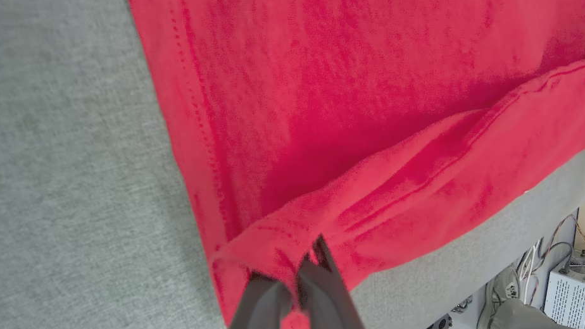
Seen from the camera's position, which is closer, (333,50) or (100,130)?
(100,130)

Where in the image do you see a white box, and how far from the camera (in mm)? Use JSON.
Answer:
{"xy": [578, 290], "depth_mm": 1091}

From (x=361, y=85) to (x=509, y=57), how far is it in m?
0.116

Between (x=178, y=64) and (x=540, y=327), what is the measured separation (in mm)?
1133

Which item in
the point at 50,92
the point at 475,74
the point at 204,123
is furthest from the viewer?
the point at 475,74

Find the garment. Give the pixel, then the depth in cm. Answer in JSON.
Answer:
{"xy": [376, 72], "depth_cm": 15.1}

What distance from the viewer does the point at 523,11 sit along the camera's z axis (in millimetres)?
195

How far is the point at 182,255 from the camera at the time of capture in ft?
0.380

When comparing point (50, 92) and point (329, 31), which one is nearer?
point (50, 92)

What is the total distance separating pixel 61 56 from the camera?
0.094 metres

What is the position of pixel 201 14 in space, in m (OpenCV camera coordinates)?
(-0.031, -0.050, 0.108)

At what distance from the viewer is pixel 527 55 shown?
0.203 m

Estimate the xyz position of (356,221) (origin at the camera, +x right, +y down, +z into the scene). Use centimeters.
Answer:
(3.0, 2.7, 14.1)

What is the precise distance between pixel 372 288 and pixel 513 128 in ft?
0.434

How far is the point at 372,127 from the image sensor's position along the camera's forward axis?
15.4 cm

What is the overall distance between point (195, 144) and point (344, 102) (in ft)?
0.229

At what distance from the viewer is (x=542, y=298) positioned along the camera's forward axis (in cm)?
115.7

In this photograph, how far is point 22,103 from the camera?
0.090 meters

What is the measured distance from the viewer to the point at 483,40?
0.597 feet
